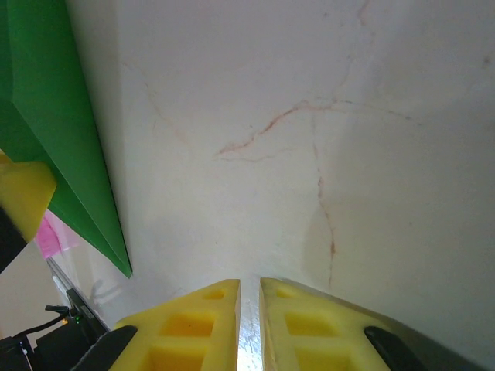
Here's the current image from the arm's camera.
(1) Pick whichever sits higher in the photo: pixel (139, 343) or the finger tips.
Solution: In the photo, the finger tips appear higher than pixel (139, 343).
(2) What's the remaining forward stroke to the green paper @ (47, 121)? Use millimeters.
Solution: 69 mm from the fingertips.
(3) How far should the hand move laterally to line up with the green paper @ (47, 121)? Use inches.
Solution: Just about 3.7 in left.
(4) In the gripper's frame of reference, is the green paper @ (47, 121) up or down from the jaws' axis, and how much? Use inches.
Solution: It's 1.4 in up in the gripper's frame.
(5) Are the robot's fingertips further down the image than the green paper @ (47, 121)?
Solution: Yes.
